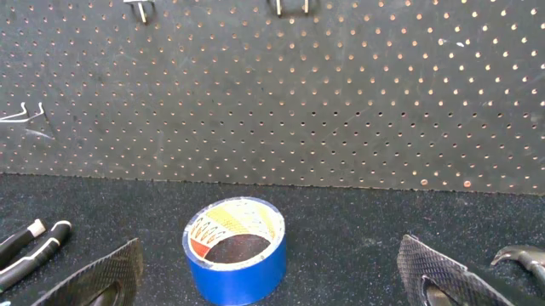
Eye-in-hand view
lateral correction for the tape roll @ x=233, y=241	Left.
the hammer @ x=526, y=254 offset from gripper (L/R)	Right by 22.8 cm.
the pliers @ x=14, y=272 from gripper fingertips	32.1 cm.
depth at the hammer @ x=526, y=254	25.0 cm.
the tape roll @ x=233, y=241 ahead of fingertips along the gripper's pointing direction	14.7 cm.
wrist-cam vertical offset from the gripper's centerline to the tape roll @ x=233, y=241	Down by 15.1 cm.
